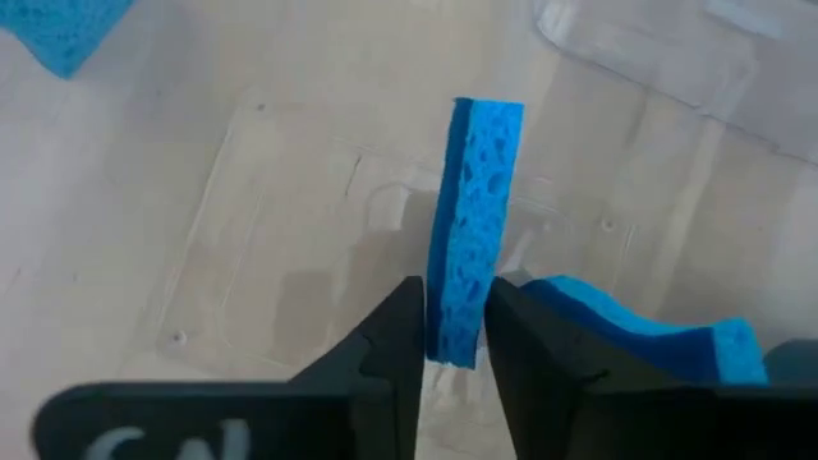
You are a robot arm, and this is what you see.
Before approaching the blue sponge at pixel 487,120, how far must I move horizontally and vertically to be lined up? Answer in a sentence.
To point right at the blue sponge at pixel 487,120, I need to shift 0.6 cm to the right and 4.7 cm up.

